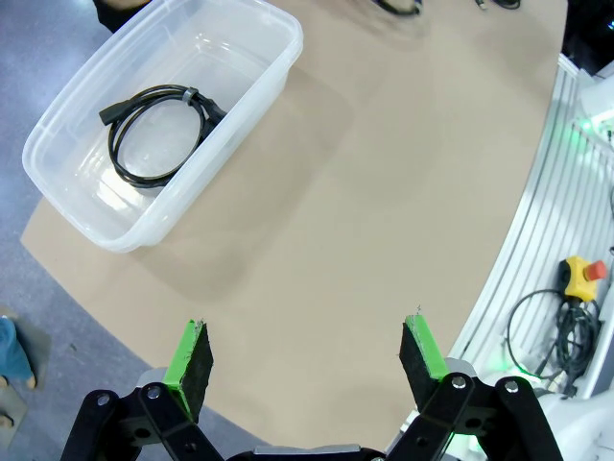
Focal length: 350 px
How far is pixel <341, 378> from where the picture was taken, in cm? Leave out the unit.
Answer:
40.2
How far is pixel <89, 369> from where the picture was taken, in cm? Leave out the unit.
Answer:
119.2
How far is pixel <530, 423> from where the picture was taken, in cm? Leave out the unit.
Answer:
7.2
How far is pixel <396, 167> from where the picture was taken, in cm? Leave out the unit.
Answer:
45.2
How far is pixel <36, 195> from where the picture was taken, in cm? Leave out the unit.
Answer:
128.2
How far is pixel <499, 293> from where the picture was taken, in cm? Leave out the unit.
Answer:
58.7
